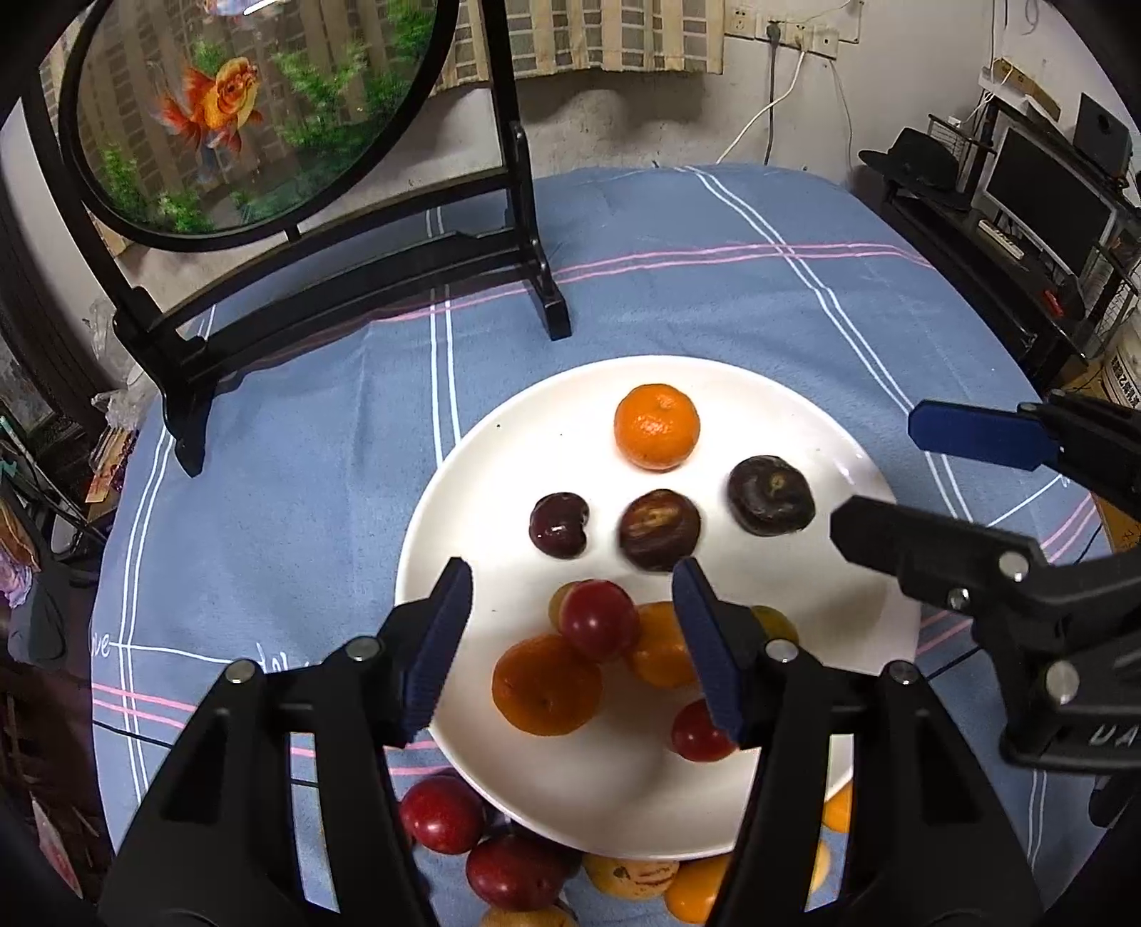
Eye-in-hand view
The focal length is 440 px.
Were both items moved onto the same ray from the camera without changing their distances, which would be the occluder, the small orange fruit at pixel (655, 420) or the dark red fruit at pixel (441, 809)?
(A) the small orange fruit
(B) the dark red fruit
B

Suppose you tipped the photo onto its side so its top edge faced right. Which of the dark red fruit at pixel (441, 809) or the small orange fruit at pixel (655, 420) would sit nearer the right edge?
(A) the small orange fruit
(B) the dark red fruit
A

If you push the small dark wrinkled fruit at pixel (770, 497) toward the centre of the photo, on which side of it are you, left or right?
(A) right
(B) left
A

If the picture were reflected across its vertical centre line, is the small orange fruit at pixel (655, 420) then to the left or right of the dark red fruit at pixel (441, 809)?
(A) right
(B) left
B

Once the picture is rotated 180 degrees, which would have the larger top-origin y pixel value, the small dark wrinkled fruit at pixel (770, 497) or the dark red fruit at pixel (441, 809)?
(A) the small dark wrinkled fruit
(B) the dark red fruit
A

